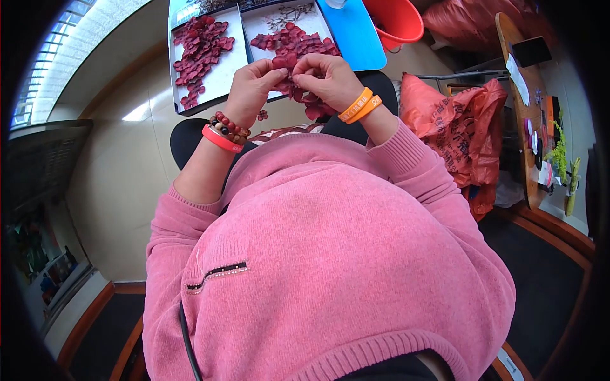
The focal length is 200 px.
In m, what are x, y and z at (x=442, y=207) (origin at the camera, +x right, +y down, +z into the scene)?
(0.202, 0.021, 0.230)

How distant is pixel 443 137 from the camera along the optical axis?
544 mm

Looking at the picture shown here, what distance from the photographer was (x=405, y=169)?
0.26 metres

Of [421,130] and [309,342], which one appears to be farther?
[421,130]

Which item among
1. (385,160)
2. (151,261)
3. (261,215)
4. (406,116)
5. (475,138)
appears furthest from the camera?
(406,116)

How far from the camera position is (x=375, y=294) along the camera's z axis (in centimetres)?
13.0

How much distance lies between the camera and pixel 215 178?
0.26 m

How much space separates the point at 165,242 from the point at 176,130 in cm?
41.4

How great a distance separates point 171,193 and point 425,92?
0.89 meters

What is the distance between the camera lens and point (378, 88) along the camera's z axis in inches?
18.25

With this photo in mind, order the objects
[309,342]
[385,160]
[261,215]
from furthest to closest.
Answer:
[385,160] > [261,215] > [309,342]

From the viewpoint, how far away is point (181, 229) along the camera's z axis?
23.5cm

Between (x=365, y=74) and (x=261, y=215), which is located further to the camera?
(x=365, y=74)

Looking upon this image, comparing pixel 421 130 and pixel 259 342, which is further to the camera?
pixel 421 130

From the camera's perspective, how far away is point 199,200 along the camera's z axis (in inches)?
9.84

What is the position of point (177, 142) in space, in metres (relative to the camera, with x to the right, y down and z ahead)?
(-0.375, -0.153, 0.479)

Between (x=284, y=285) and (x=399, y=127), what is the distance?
236 mm

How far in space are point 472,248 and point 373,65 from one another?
1.658 feet

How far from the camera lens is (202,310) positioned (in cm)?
10.6

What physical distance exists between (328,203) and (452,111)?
2.159 ft

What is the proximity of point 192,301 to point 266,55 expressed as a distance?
51.6cm

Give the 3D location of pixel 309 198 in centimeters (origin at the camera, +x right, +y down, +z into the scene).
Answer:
(0.5, 0.4, 17.0)

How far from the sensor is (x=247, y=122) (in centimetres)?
25.2
